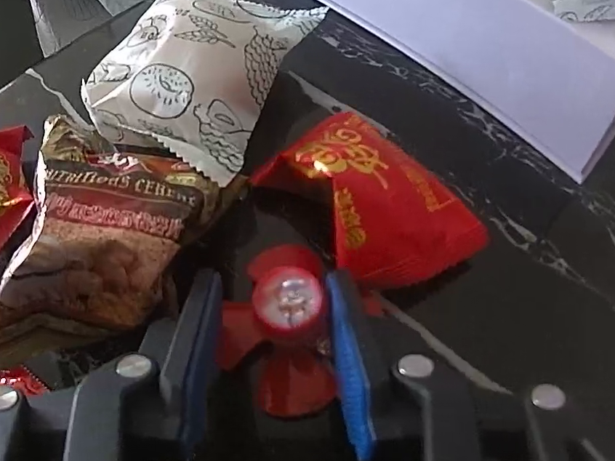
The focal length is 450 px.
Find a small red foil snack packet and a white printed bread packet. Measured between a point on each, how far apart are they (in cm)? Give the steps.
Small red foil snack packet: at (403, 227), depth ≈ 12.8 cm
White printed bread packet: at (188, 80), depth ≈ 15.2 cm
Offset across the image ≈ 8.3 cm
Depth offset = 15.2 - 12.8 = 2.4 cm
Total distance = sqrt(offset across the image^2 + depth offset^2) = sqrt(8.3^2 + 2.4^2) = 8.6 cm
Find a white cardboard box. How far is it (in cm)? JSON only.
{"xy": [507, 43], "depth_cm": 15.7}
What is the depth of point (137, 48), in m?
0.17
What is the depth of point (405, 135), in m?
0.18
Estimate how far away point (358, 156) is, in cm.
14.0
